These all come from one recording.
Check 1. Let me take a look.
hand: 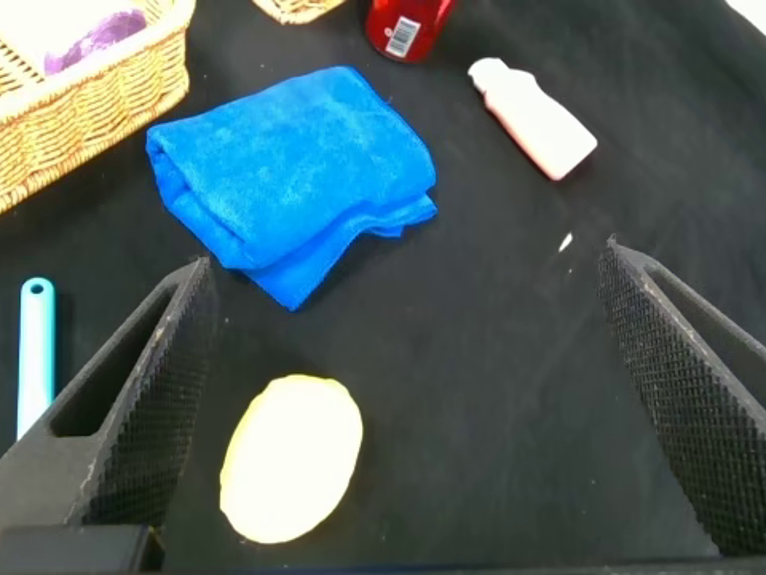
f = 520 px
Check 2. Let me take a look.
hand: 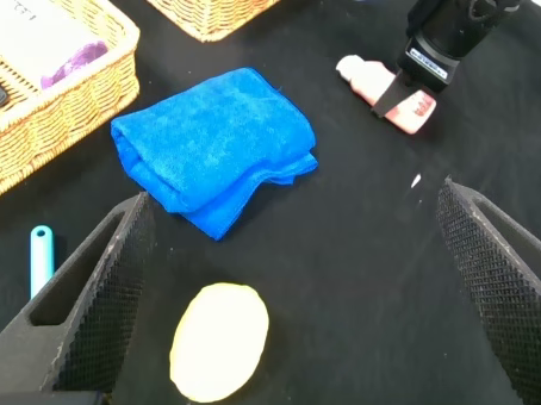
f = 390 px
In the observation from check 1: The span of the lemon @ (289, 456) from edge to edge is 58 mm.
